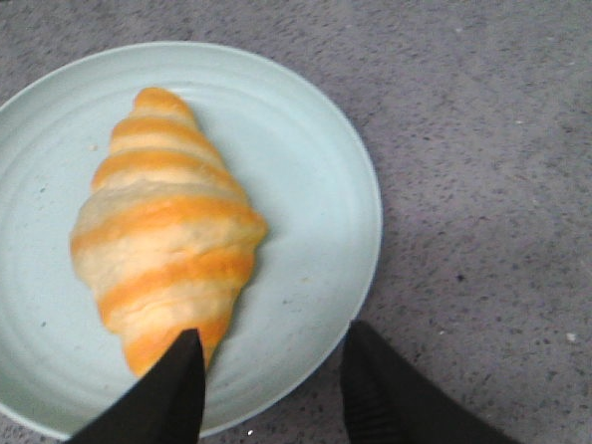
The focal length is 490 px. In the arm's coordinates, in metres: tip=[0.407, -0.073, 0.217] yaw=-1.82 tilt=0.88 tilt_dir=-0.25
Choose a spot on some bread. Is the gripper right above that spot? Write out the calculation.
Bread: at (165, 249)
Where the gripper would land: (280, 428)
Gap right in the picture ≈ -0.044 m
Gap up in the picture ≈ 0.060 m
Picture right, in the arm's axes = (cos(yaw), sin(yaw)) = (cos(-1.82), sin(-1.82)) = (-0.247, -0.969)
Picture up, in the arm's axes = (-sin(yaw), cos(yaw)) = (0.969, -0.247)
Move = gap right × picture right + gap up × picture up = -0.044 × (-0.247, -0.969) + 0.060 × (0.969, -0.247) = (0.069, 0.028) m
Goal = tip + move = (0.407, -0.073) + (0.069, 0.028) = (0.476, -0.045) m
Length of the move = √(0.069² + 0.028²) = 0.074 m
Lined up (within 0.02 m)? 0.074 ≥ 0.02, so no
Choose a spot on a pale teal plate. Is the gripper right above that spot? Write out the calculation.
Pale teal plate: at (302, 149)
Where the gripper would land: (280, 428)
Gap right in the picture ≈ 0.016 m
Gap up in the picture ≈ 0.138 m
Picture right, in the arm's axes = (cos(yaw), sin(yaw)) = (cos(-1.82), sin(-1.82)) = (-0.247, -0.969)
Picture up, in the arm's axes = (-sin(yaw), cos(yaw)) = (0.969, -0.247)
Move = gap right × picture right + gap up × picture up = 0.016 × (-0.247, -0.969) + 0.138 × (0.969, -0.247) = (0.130, -0.050) m
Goal = tip + move = (0.407, -0.073) + (0.130, -0.050) = (0.537, -0.123) m
Length of the move = √(0.130² + (-0.050)²) = 0.139 m
Lined up (within 0.02 m)? 0.139 ≥ 0.02, so no
